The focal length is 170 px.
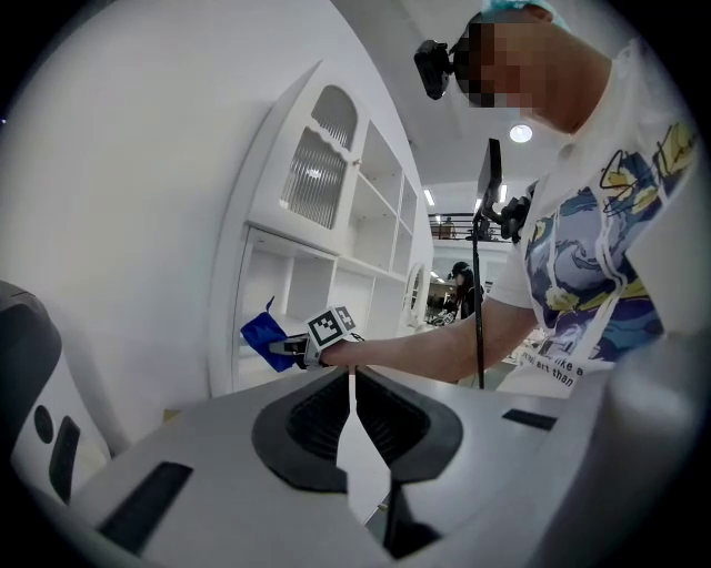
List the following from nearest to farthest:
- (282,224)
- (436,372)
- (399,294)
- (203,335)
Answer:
(436,372) < (282,224) < (203,335) < (399,294)

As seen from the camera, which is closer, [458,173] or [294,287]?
[294,287]

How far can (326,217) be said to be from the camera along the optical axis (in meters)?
0.45

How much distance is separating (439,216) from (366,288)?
18.220 feet

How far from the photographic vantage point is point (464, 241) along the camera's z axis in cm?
452.1

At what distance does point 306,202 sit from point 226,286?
0.27 m

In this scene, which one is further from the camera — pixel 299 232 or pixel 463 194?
pixel 463 194

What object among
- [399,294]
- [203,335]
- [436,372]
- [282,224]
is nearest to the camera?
[436,372]

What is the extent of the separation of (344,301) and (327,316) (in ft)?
2.18

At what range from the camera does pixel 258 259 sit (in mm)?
551

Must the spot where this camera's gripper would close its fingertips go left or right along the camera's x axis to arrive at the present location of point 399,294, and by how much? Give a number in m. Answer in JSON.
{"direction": "right", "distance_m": 0.293}

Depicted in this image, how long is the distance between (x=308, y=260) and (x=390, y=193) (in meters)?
0.64

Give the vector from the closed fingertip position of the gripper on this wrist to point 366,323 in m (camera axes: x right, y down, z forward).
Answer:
(0.074, 0.231, 1.084)

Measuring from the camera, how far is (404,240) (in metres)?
1.09

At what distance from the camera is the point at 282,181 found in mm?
315

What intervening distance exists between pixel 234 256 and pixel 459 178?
6328mm

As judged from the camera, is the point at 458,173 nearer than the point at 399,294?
No

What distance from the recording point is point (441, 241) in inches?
191.55

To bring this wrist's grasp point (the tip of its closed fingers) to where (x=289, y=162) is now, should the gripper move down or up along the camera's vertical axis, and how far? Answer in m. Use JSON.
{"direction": "up", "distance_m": 0.330}

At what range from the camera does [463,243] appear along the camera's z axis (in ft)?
14.86

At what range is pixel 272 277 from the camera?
60.3 cm

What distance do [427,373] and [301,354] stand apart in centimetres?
25.0

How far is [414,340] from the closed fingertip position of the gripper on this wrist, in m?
0.22

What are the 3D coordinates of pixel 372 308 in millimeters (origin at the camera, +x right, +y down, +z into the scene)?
(130, 180, 1201)

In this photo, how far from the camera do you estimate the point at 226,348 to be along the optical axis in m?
0.28

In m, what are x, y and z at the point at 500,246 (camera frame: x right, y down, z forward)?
(4.202, -1.085, 3.888)

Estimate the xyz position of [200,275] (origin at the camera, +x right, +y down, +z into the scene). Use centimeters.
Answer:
(-44.7, -2.5, 38.6)
